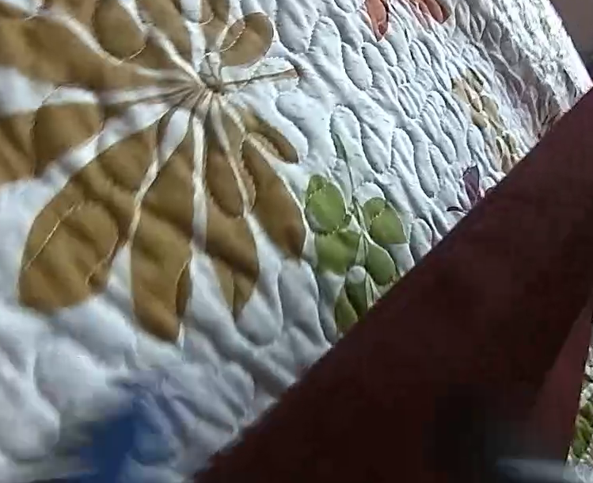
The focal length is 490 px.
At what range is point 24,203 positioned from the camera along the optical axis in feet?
0.395

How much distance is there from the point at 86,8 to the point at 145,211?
0.249 ft

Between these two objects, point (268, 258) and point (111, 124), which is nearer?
point (111, 124)

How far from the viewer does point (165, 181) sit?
15.5 centimetres

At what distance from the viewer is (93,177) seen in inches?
5.39

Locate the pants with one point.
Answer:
[374, 449]

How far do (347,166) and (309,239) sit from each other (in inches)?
1.83

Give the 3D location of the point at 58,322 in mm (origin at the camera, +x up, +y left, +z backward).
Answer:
(-22, 65, -120)

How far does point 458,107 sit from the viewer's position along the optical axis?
1.036 ft

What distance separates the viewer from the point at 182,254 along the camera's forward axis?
0.501 feet

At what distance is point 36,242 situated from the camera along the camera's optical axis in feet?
0.396

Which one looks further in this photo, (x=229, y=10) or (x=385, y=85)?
(x=385, y=85)

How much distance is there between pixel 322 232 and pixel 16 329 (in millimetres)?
124

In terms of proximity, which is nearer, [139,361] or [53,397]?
[53,397]

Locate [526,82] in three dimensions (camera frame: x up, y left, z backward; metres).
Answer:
(0.149, -0.212, -0.400)

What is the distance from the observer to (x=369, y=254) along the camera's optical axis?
8.47 inches

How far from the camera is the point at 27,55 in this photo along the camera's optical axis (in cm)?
12.7

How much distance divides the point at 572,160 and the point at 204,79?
135mm
